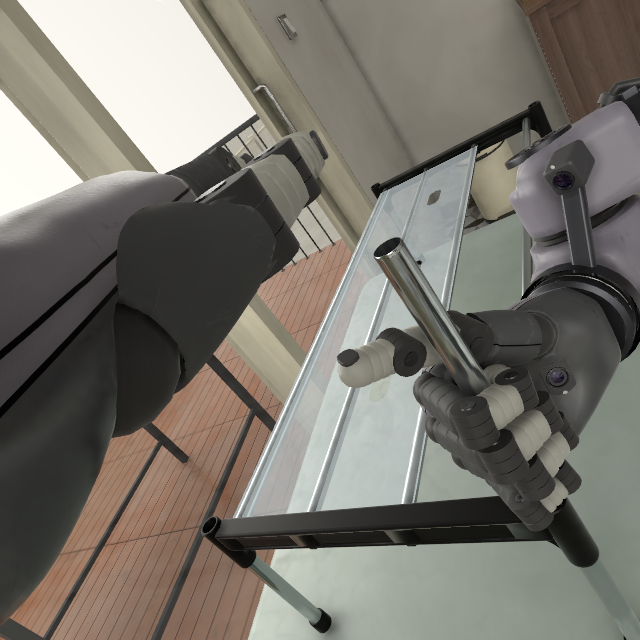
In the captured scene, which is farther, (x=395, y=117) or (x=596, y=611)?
(x=395, y=117)

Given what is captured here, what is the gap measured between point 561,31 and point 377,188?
1.564 m

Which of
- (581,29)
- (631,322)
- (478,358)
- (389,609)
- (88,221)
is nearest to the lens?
(88,221)

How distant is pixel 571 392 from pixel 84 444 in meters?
0.253

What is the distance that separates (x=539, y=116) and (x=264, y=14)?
137.3 cm

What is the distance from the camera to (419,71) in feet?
8.007

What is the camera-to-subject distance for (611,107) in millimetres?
289

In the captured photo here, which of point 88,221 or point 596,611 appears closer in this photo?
point 88,221

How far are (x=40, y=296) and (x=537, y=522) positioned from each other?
0.223 metres

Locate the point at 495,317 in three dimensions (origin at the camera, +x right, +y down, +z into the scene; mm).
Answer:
(81, -1, 234)

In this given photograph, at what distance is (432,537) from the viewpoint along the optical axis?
0.998ft

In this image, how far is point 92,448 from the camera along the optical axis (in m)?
0.063

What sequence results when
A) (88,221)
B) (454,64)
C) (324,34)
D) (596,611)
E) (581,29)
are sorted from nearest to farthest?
(88,221)
(596,611)
(581,29)
(324,34)
(454,64)

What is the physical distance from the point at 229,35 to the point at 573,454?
168.3 centimetres

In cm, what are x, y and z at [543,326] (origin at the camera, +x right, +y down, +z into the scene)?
(10.9, 0.3, 24.5)

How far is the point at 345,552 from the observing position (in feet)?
1.733

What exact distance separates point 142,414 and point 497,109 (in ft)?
9.049

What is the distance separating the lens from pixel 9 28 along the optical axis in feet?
2.747

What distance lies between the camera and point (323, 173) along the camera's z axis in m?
1.877

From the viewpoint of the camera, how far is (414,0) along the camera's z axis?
227.1cm

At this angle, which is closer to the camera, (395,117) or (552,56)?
(552,56)

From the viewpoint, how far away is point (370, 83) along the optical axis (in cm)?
252.1

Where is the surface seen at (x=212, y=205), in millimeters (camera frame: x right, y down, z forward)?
(-21, -22, 98)
